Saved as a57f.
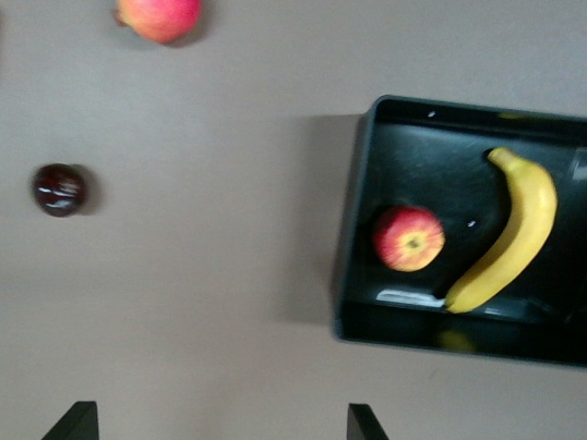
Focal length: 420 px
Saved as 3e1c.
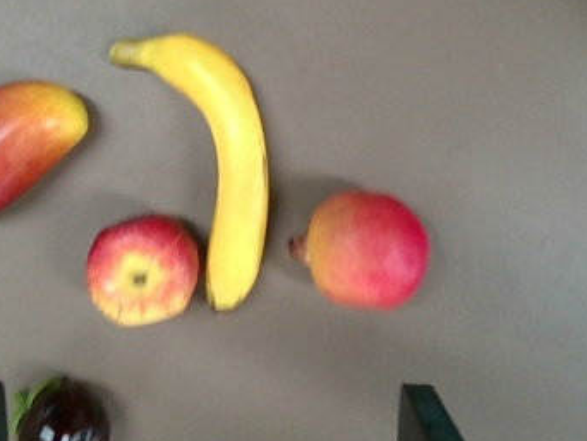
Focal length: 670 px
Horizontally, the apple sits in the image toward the left.
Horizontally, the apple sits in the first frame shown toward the right.
